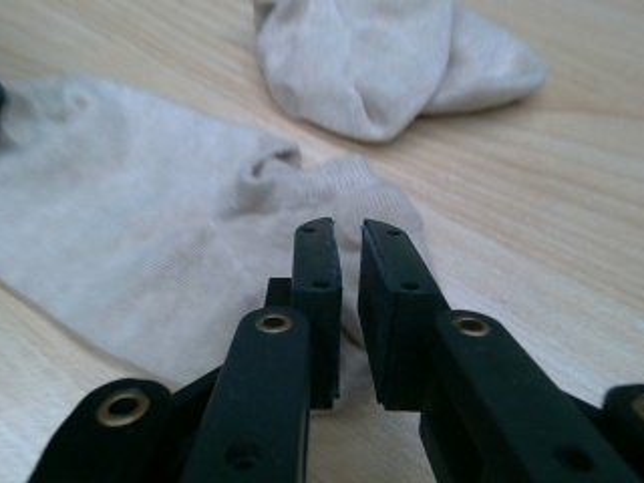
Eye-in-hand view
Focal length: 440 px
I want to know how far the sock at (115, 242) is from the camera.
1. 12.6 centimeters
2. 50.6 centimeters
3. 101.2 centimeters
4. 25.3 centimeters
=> 1
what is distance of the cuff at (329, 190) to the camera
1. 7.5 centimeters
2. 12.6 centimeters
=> 2
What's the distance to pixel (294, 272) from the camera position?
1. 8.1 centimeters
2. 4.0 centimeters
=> 1
